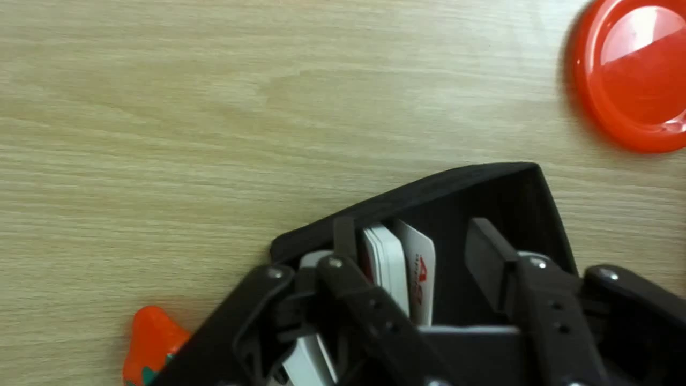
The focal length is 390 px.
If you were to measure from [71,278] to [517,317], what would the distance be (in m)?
0.26

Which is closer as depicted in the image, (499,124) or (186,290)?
(186,290)

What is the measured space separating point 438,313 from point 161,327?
0.18 meters

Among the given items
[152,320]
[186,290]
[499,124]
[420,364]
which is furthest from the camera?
[499,124]

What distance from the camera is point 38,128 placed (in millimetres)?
242

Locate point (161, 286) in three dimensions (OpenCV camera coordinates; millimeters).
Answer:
(-119, 60, 258)

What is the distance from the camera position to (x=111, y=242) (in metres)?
0.25

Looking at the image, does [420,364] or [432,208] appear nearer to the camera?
[420,364]

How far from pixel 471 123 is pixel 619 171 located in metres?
0.13

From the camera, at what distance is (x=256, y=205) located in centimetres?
26.5

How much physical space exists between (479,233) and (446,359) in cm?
8.3

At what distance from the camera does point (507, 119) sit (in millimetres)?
287

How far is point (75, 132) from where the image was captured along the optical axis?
24.5 cm

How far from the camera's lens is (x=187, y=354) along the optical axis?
0.281 feet

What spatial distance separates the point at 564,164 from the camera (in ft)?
0.98

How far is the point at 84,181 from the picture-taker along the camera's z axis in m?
0.25

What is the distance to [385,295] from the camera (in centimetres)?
10.0

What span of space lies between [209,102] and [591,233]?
0.30 meters

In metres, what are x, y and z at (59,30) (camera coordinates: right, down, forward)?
(-0.173, -0.100, 0.240)

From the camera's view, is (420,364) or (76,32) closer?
(420,364)

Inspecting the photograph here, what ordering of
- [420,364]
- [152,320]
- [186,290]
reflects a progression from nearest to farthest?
[420,364] → [152,320] → [186,290]

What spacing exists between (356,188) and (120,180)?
15.3 cm

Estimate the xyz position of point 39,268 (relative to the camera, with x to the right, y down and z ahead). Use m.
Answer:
(-0.189, 0.046, 0.246)
